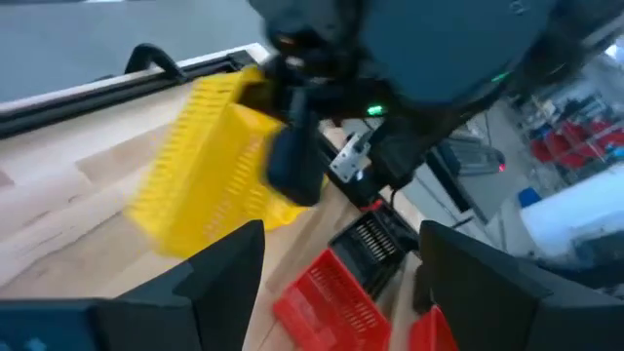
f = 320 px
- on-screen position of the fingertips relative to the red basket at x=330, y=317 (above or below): Above.
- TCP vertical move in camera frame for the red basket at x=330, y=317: Down.
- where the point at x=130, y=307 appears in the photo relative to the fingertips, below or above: Below.
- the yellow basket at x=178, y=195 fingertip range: 15.3 centimeters.
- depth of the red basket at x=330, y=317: 46.1 centimeters.
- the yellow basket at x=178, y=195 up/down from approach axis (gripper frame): Down by 3.1 centimeters.
